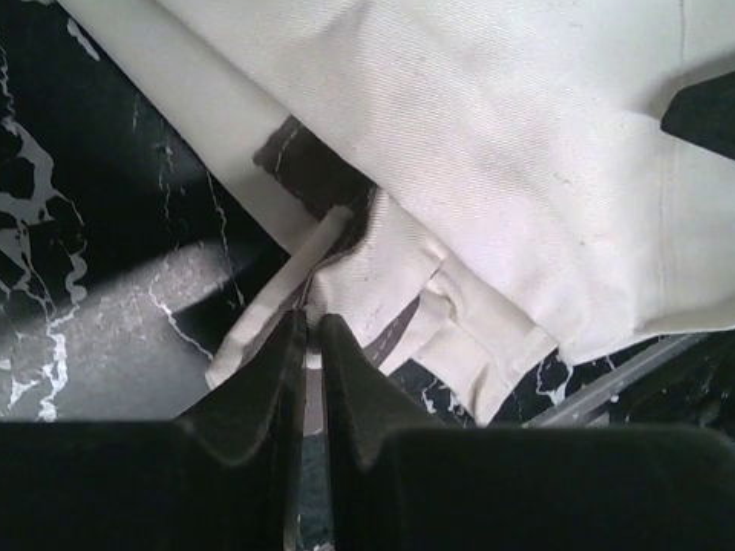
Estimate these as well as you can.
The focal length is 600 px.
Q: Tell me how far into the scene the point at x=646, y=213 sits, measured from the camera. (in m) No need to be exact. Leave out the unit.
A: 0.20
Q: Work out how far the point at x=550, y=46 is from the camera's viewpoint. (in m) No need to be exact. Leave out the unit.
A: 0.16
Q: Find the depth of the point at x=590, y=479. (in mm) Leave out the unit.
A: 34
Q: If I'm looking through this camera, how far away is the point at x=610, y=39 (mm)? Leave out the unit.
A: 167
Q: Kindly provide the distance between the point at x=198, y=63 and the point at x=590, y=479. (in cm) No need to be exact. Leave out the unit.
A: 14
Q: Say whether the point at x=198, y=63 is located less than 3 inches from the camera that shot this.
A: nope
